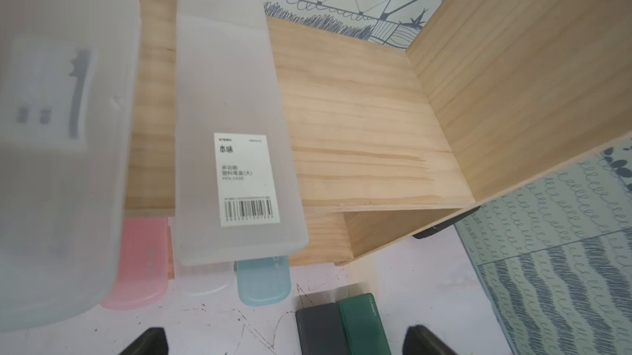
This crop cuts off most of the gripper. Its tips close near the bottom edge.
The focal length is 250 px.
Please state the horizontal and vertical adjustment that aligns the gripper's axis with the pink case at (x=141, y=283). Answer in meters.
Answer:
left: 0.172 m, down: 0.133 m
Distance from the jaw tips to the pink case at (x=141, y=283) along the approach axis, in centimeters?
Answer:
16.4 cm
